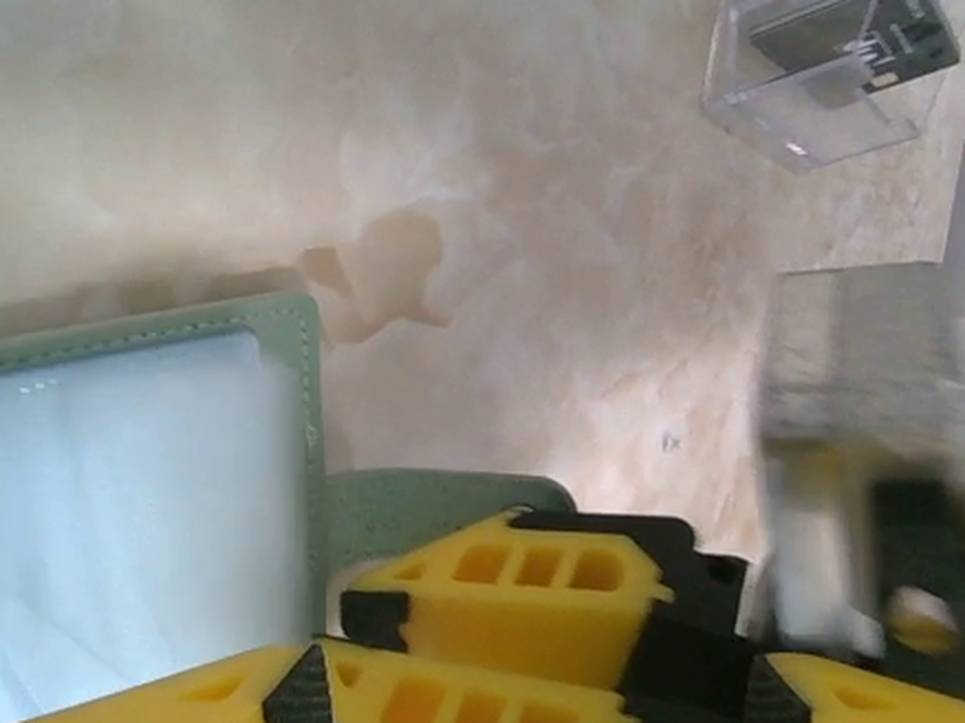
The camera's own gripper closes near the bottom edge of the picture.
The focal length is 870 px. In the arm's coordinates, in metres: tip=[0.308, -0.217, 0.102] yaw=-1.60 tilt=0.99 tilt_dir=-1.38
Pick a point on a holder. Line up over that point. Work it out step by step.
Holder: at (87, 479)
Going straight down, the gripper lands at: (132, 518)
Error right in the image ≈ -0.006 m
Error up in the image ≈ 0.009 m
Image right, in the arm's axes = (cos(yaw), sin(yaw)) = (cos(-1.60), sin(-1.60)) = (-0.029, -1.000)
Image up, in the arm's axes = (-sin(yaw), cos(yaw)) = (1.000, -0.029)
Move = error right × image right + error up × image up = -0.006 × (-0.029, -1.000) + 0.009 × (1.000, -0.029) = (0.009, 0.006) m
Target = tip + move = (0.308, -0.217) + (0.009, 0.006) = (0.317, -0.211) m
Distance to move = √(0.009² + 0.006²) = 0.011 m
Lined up before the move (within 0.02 m)? 0.011 < 0.02, so yes
